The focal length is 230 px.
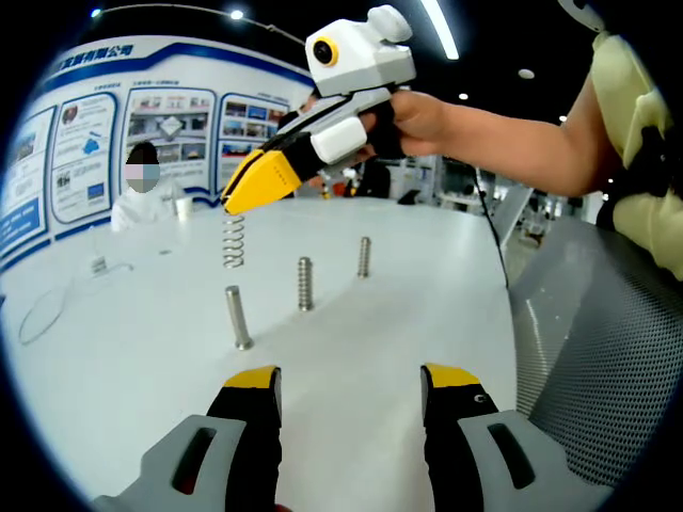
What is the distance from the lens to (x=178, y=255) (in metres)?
0.362

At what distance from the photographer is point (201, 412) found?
10.6cm

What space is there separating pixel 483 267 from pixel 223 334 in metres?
0.467

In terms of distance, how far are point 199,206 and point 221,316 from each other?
2216mm

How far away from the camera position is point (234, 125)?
72.73 inches

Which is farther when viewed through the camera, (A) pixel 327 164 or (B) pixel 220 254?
(B) pixel 220 254

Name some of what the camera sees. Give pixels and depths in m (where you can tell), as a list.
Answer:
- spring (233,241)
- bare pin (237,316): 0.161 m

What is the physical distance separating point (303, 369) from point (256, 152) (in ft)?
0.561

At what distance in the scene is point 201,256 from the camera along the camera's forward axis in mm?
365

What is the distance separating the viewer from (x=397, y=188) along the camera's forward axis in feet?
7.452

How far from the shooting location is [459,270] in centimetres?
38.6

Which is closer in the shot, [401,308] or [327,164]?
[327,164]

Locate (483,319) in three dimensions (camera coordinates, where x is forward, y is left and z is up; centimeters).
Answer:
(23.6, -16.9, -7.1)

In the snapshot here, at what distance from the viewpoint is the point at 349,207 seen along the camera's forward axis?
41.53 inches

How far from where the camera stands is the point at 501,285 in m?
0.331

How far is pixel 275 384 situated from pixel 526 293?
362 millimetres

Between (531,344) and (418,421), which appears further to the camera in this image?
(531,344)

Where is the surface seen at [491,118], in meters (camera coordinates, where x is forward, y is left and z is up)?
(0.156, -0.143, 0.141)
